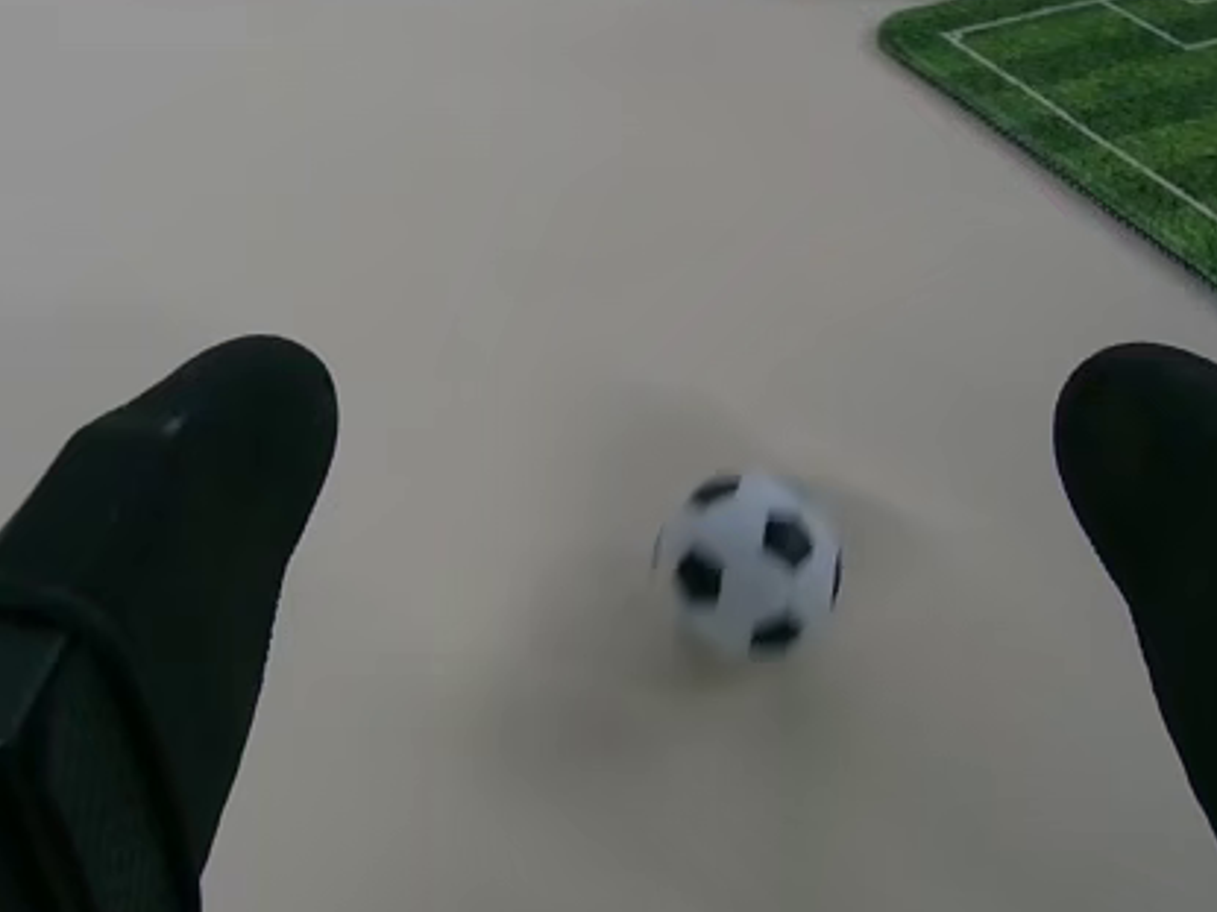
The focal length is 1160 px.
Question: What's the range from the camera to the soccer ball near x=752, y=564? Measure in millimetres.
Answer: 137 mm

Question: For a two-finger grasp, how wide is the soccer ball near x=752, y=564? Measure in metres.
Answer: 0.023 m

